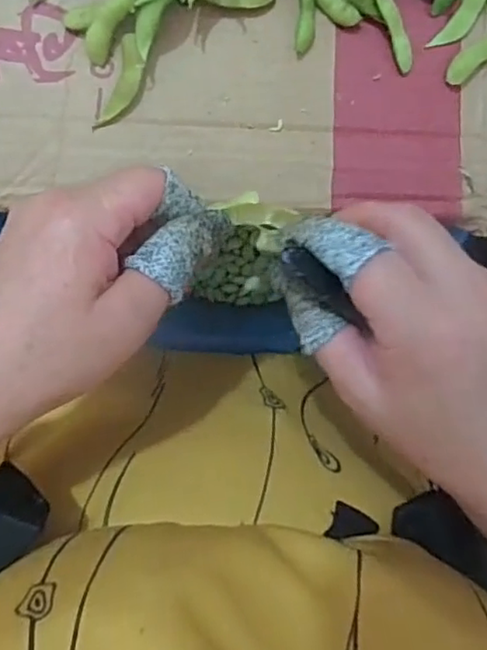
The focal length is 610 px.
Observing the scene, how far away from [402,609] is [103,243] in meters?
0.172

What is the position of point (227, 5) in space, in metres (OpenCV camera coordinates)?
(-0.008, -0.154, 0.266)

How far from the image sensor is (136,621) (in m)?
0.227

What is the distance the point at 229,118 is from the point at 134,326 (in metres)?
0.115

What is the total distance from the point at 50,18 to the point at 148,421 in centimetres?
21.9

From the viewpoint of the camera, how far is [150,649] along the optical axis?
0.222 metres

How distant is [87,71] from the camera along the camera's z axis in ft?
0.894

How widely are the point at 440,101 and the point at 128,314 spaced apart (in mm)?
184

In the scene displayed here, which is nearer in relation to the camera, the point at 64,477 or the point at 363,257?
the point at 363,257

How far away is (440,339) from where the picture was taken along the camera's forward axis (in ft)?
0.733

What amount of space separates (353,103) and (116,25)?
0.393ft

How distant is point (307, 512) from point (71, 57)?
0.806 feet

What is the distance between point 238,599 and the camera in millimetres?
246

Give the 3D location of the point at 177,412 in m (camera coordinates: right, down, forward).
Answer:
(-0.037, 0.043, 0.363)

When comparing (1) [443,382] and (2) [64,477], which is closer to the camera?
(1) [443,382]

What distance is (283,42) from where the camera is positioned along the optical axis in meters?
0.276

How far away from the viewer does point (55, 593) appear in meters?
0.234

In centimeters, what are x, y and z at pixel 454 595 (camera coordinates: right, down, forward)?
(7.9, 9.6, 25.7)

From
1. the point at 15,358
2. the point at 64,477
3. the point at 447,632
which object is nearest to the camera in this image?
the point at 15,358

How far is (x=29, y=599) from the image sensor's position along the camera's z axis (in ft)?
0.762

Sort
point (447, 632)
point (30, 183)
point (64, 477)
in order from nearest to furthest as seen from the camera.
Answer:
1. point (447, 632)
2. point (30, 183)
3. point (64, 477)

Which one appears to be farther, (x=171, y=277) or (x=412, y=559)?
(x=412, y=559)

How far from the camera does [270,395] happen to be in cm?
37.8
